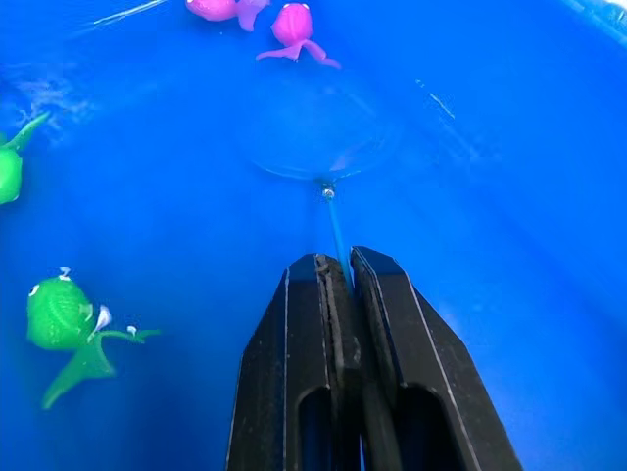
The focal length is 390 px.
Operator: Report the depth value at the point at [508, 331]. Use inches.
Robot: 5.3 in
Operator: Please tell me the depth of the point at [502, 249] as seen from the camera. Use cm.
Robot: 14.9 cm
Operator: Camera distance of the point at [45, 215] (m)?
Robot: 0.147 m
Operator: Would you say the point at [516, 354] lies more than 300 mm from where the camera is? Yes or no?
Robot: no
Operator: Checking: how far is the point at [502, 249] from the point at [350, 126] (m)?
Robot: 0.081 m
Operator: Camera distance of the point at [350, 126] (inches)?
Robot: 6.7 in
